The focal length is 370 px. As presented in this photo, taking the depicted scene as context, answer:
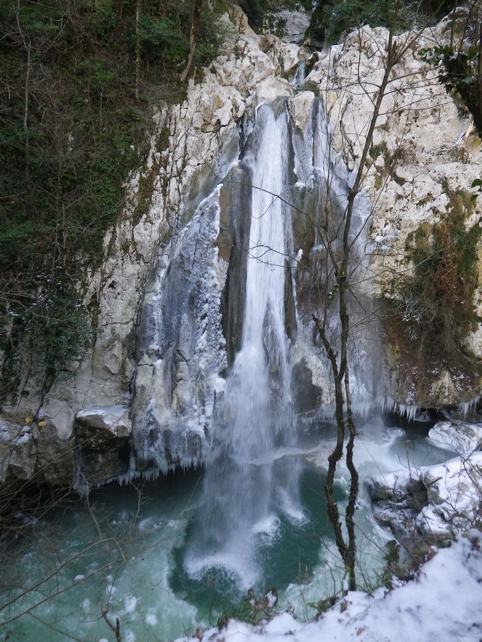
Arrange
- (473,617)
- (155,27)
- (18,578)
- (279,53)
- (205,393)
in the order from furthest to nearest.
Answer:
(279,53) → (155,27) → (205,393) → (18,578) → (473,617)

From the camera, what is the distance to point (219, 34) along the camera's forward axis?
805 cm

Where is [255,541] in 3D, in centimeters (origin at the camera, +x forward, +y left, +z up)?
(553, -21, -334)

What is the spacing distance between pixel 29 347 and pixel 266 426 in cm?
426

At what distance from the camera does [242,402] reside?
6363 millimetres

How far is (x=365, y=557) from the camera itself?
4.37 meters

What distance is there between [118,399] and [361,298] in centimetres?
506

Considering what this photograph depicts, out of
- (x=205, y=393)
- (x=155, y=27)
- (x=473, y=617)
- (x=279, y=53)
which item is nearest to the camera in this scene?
(x=473, y=617)

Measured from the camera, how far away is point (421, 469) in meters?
5.78

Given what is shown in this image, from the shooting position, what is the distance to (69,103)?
6914 mm

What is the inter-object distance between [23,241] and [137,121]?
3.31m

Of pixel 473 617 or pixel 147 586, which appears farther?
pixel 147 586

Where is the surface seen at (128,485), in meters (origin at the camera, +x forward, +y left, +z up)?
(6.55, 2.01, -2.95)

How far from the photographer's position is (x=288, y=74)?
29.7ft

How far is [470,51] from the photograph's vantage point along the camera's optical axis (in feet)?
7.73

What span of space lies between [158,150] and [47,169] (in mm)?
2074

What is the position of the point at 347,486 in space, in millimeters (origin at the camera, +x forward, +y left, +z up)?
(6504, -1904, -2946)

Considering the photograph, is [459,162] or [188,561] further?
[459,162]

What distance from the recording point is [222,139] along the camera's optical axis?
756 centimetres

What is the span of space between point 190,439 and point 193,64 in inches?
301

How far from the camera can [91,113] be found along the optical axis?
7008mm

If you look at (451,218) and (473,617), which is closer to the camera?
(473,617)

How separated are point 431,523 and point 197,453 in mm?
3550
